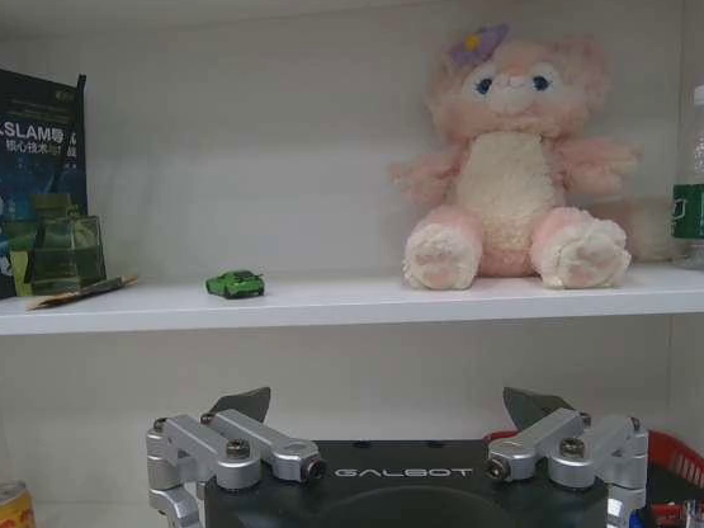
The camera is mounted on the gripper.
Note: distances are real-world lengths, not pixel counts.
How far is the spot at pixel [372, 268] to the spot at pixel [19, 230]? Don't use digits. Answer: forty-two centimetres
What is the distance between the camera and the tiny green toy car near [235, 283]? Don't use digits. Answer: forty-eight centimetres
camera to the spot at pixel [685, 415] longer than camera to the spot at pixel [72, 523]? Answer: nope
What's the z-distance of the spot at pixel [372, 268] from the camera? Don't use digits. Answer: sixty-five centimetres
Estimate depth: the spot at pixel [6, 439]. Don't use digits. Answer: seventy-six centimetres
Depth difference? the spot at pixel [64, 523] vs. the spot at pixel [19, 230]. Don't use digits. Answer: thirteen centimetres
Distance of the spot at pixel [685, 415] relative to the tiny green toy car near [235, 283]? Don't use digits. Answer: fifty-six centimetres
